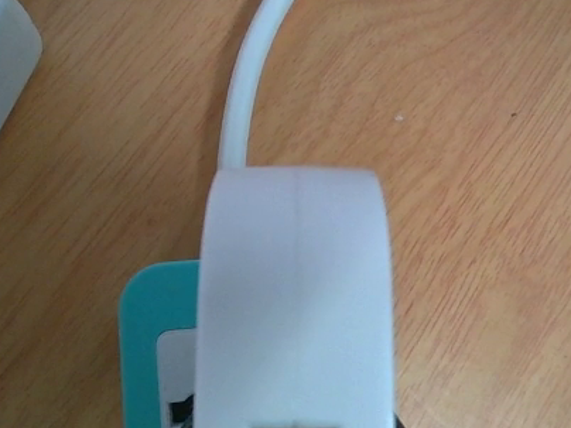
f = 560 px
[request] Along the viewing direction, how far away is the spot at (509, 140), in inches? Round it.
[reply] about 6 inches
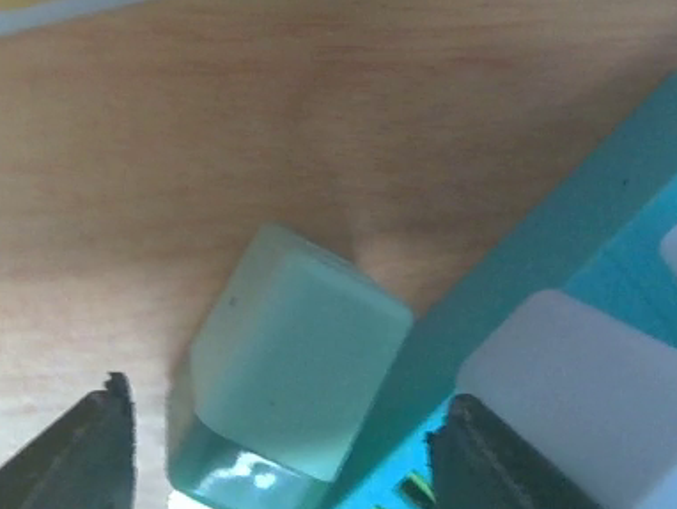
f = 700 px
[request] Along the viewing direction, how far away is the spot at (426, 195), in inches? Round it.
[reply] about 6 inches
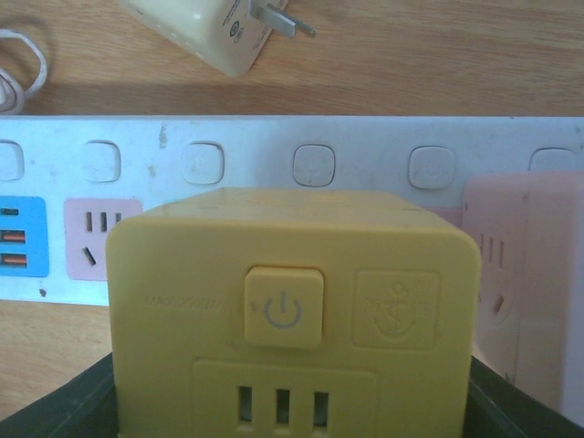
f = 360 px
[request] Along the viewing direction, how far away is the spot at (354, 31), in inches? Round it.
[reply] about 6 inches
